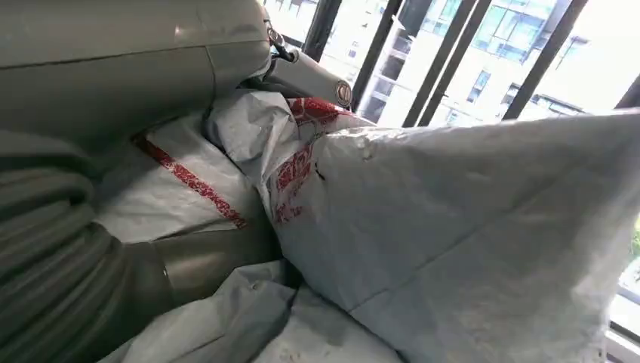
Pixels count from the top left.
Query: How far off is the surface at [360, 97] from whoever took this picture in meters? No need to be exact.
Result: approximately 3.1 metres
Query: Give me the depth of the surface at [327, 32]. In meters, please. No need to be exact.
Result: approximately 3.2 metres
